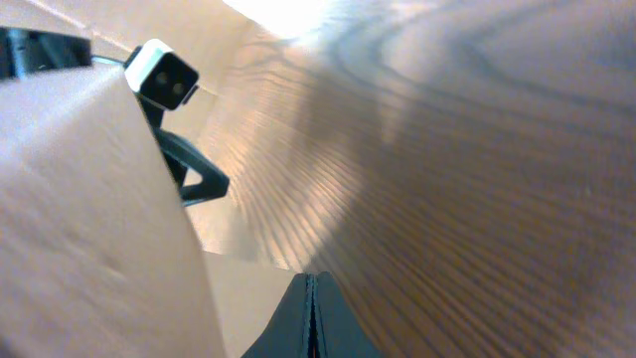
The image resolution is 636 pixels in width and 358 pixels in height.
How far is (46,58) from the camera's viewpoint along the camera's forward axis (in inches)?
9.76

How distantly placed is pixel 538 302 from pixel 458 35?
188mm

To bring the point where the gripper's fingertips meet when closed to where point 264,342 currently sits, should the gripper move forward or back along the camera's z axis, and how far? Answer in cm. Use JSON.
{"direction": "back", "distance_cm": 3.4}

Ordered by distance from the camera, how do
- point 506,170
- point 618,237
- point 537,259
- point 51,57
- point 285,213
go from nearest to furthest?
point 618,237 < point 537,259 < point 506,170 < point 51,57 < point 285,213

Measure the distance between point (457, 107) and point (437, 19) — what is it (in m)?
0.093

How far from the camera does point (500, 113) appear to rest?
19.3 centimetres

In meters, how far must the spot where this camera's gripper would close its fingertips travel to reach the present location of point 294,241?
0.236

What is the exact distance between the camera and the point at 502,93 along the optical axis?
0.643ft

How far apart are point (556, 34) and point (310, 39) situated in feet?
1.112

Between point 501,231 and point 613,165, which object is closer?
point 613,165

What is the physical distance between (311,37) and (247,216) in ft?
0.890

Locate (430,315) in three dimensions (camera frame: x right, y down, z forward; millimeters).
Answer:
(68, 80, 187)

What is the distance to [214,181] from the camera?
0.750ft

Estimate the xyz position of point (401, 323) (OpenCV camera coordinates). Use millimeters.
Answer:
(54, 91, 200)

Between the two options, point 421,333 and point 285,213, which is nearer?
point 421,333

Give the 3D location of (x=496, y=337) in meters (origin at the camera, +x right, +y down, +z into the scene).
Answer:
(0.089, 0.078, 0.157)

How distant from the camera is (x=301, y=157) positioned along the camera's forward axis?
37.3 cm

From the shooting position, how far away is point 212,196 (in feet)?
0.751

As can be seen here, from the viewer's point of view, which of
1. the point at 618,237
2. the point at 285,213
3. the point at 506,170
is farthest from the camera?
the point at 285,213

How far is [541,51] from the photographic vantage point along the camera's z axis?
0.185 m

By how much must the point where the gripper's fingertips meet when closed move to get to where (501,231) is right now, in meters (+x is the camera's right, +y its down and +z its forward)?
(0.100, -0.006, 0.076)

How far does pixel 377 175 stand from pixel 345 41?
19.7 cm

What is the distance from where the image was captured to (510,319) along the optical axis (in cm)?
15.4

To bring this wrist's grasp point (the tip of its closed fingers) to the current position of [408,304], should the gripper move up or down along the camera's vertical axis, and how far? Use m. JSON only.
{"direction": "down", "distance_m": 0.045}

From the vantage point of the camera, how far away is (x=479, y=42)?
0.729 feet

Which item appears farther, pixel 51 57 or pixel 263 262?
pixel 263 262

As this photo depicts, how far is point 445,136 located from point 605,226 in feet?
0.335
